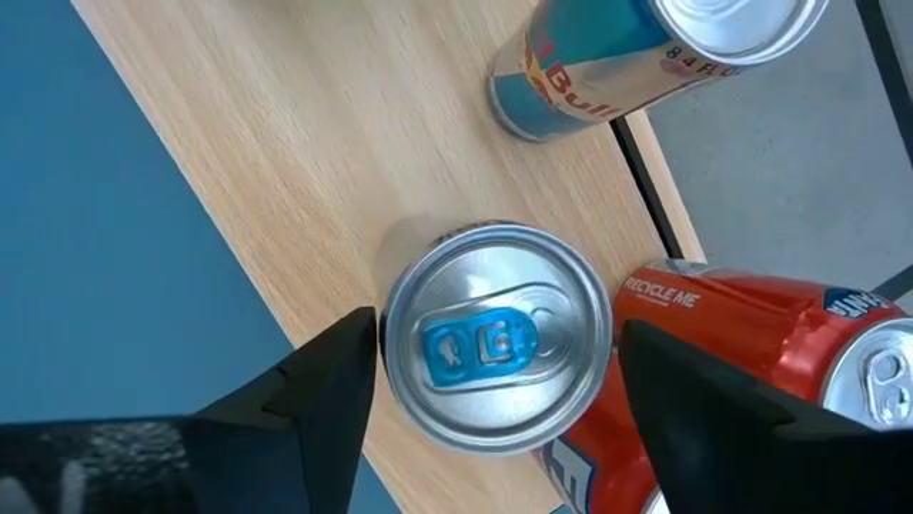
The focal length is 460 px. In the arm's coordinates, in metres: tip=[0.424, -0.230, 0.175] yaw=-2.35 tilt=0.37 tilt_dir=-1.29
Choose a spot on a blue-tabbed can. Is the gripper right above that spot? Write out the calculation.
Blue-tabbed can: pixel (495, 350)
Where the gripper would land: (506, 336)
Error right in the picture ≈ -0.005 m
Error up in the picture ≈ -0.001 m
Picture right, in the arm's axes = (cos(yaw), sin(yaw)) = (cos(-2.35), sin(-2.35)) = (-0.703, -0.711)
Picture up, in the arm's axes = (-sin(yaw), cos(yaw)) = (0.711, -0.703)
Move = error right · picture right + error up · picture up = -0.005 · (-0.703, -0.711) + (-0.001) · (0.711, -0.703) = (0.003, 0.004) m
Goal = tip + move = (0.424, -0.230) + (0.003, 0.004) = (0.427, -0.226) m
Distance to move = √(0.003² + 0.004²) = 0.005 m
Lined up (within 0.02 m)? 0.005 < 0.02, so yes
